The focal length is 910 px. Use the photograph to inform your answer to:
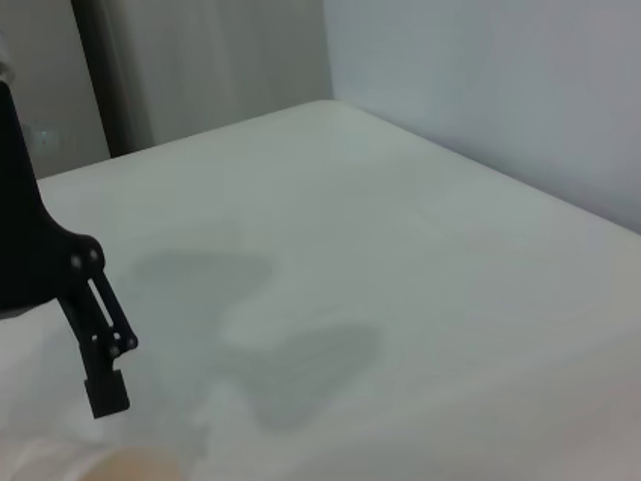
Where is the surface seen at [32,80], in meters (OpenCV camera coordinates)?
(-0.670, -0.371, 2.133)

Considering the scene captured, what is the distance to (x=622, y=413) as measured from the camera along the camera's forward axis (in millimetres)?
451

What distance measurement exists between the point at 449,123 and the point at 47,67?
1.594 metres

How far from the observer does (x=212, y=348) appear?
1.754ft

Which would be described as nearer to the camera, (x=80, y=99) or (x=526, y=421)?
(x=526, y=421)

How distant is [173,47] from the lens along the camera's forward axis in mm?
1826

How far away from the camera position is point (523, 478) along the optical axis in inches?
16.40

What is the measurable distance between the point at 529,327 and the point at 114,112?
1.921 m

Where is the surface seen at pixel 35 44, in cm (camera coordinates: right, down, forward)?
(-65.4, -44.9, 211.0)

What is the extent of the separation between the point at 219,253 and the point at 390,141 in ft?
0.740

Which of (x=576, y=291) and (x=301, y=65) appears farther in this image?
(x=301, y=65)

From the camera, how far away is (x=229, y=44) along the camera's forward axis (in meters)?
1.589

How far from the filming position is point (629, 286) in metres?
0.554

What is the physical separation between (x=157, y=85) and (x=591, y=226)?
4.899 ft

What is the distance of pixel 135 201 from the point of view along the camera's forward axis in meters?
0.738

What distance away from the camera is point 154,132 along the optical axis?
210.0 centimetres

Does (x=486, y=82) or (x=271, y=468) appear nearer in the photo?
(x=271, y=468)

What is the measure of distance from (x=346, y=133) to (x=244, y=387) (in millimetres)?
380

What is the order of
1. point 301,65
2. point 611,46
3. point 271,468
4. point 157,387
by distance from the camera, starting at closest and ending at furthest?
point 271,468 → point 157,387 → point 611,46 → point 301,65

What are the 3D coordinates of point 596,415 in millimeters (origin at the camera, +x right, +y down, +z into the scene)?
(134, 85, 452)

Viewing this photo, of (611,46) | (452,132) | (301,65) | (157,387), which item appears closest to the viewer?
(157,387)

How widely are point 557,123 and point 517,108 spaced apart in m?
0.039

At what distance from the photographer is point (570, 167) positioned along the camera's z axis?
2.168 feet
